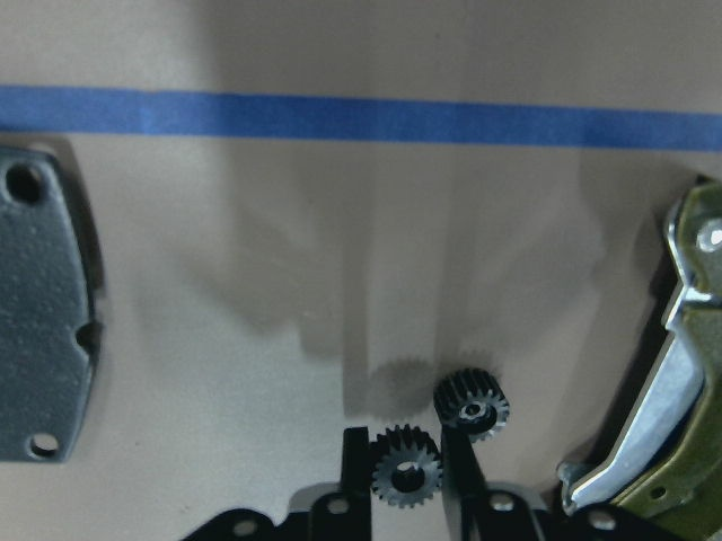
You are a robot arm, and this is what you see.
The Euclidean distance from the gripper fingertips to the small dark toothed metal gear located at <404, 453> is 1.2 centimeters.
